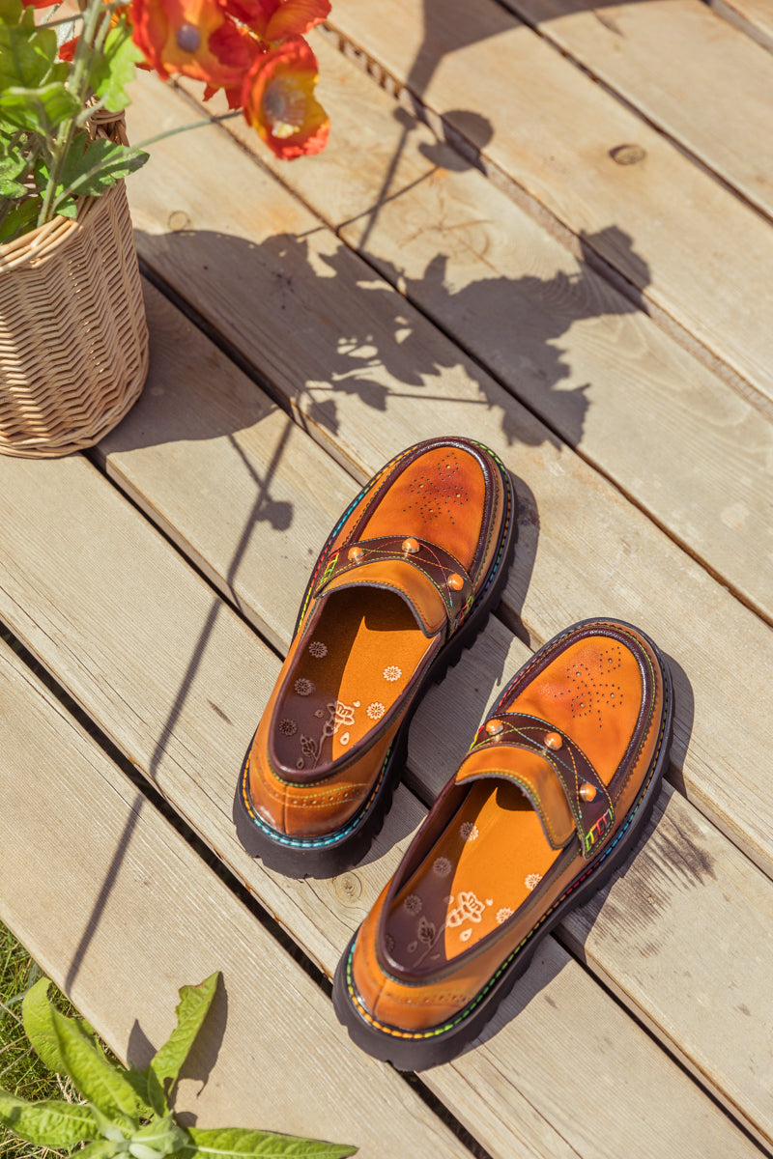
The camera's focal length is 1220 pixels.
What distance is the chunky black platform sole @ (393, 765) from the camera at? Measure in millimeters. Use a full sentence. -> The chunky black platform sole @ (393, 765) appears at a camera distance of 659 millimeters.
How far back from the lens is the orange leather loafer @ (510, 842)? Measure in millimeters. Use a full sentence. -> From where the picture was taken, the orange leather loafer @ (510, 842) is about 646 millimeters away.
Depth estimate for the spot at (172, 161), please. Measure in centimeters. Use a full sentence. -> From where the picture was taken, the spot at (172, 161) is about 79.2 centimeters away.
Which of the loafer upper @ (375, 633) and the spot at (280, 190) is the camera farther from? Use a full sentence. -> Of the loafer upper @ (375, 633) and the spot at (280, 190), the one sitting further away is the spot at (280, 190).
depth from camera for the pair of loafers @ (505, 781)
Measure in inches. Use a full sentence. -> The pair of loafers @ (505, 781) appears at a camera distance of 26.3 inches.
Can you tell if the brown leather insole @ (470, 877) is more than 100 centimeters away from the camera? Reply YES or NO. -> NO
